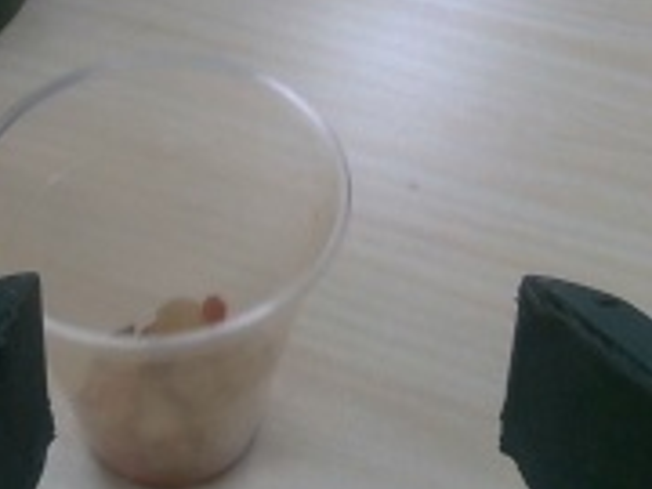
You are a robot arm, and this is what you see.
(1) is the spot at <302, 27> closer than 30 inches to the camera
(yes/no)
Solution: Yes.
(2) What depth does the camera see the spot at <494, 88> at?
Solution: 12.5 inches.
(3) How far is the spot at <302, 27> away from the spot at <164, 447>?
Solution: 8.1 inches.
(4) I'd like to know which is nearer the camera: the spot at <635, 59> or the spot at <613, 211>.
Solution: The spot at <613, 211>.
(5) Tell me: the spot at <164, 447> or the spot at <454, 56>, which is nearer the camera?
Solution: The spot at <164, 447>.
